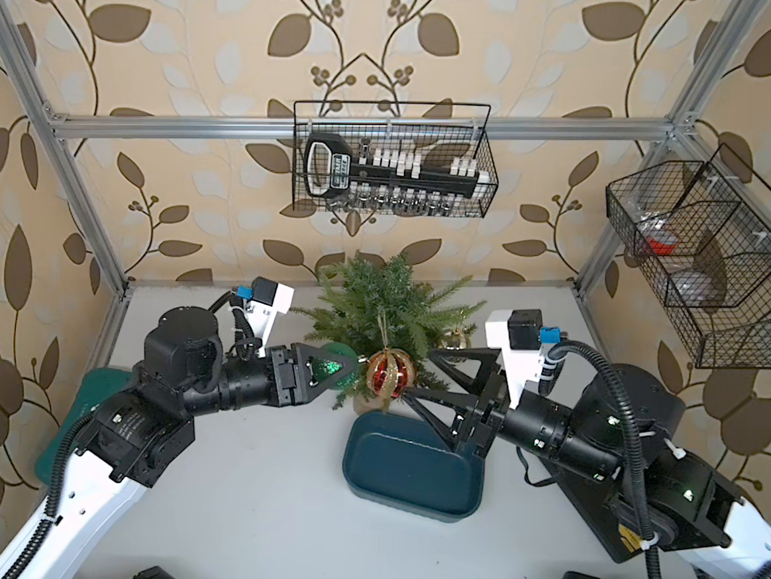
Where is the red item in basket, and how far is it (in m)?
(658, 249), 0.837 m
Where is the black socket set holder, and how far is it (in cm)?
(394, 179), 84.9 cm
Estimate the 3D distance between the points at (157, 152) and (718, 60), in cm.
102.8
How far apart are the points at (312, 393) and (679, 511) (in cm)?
34.2
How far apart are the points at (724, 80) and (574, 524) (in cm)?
81.5
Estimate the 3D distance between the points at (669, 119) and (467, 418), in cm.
84.9
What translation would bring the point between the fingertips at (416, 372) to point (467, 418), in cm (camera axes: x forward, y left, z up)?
-8.2, -3.3, -3.7
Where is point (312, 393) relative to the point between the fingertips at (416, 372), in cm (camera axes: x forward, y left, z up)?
-2.0, 11.5, -2.1
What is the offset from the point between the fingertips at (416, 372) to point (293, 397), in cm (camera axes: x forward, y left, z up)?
-2.1, 13.6, -2.5
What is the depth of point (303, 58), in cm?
84.9
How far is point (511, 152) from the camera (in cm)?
99.1
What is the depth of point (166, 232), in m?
1.15
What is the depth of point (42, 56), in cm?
86.2
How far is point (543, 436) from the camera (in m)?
0.47
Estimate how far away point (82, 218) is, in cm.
109.8
